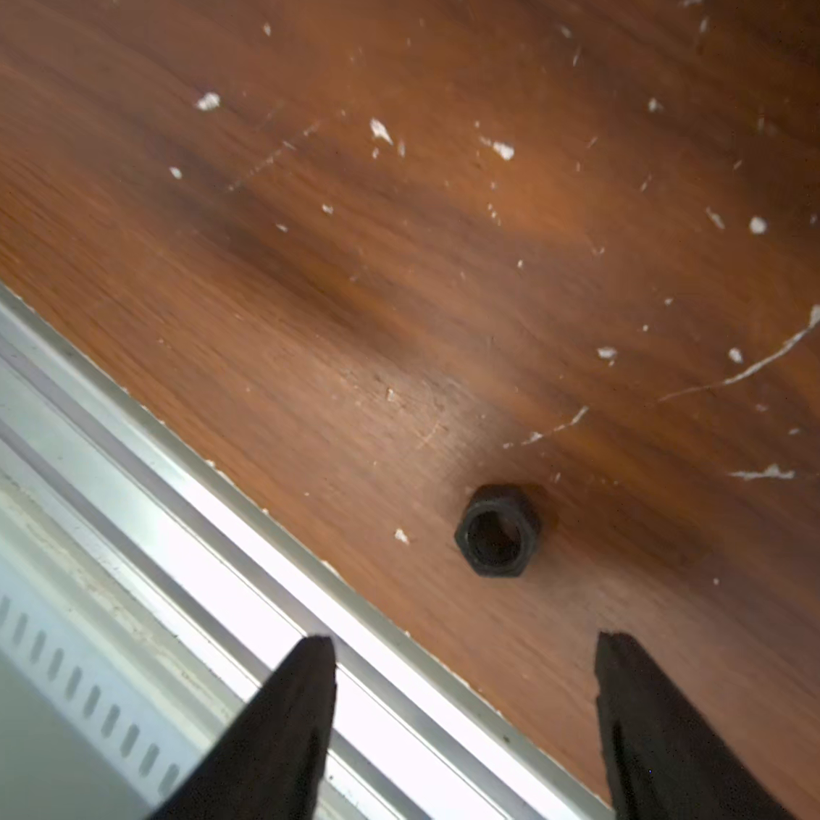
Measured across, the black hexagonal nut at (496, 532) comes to one inch.
